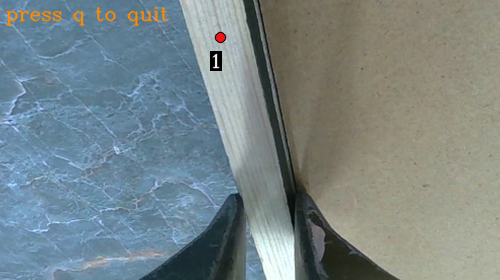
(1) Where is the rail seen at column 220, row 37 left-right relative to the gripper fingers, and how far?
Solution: 13 mm left.
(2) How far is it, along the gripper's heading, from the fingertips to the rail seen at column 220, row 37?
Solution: Around 14 mm.
